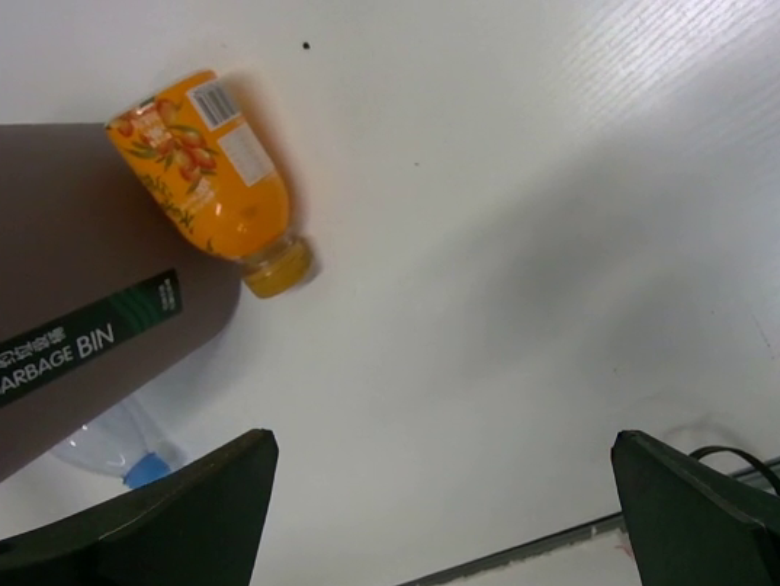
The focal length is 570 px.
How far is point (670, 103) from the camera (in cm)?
25.0
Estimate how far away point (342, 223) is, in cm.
33.7
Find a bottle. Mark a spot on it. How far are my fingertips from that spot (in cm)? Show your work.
Where the fingertips would meet: at (442, 439), depth ~ 14.9 cm
Bottle: at (186, 138), depth ~ 27.4 cm
Forward = object depth - fingertip depth = 27.4 - 14.9 = 12.5 cm
Right of the fingertips ~ -12.7 cm
Down from the fingertips ~ -12.7 cm
Straight-line distance = sqrt(forward**2 + right**2 + down**2) = sqrt(12.5**2 + (-12.7)**2 + (-12.7)**2) = 21.9 cm
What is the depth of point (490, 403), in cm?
35.5
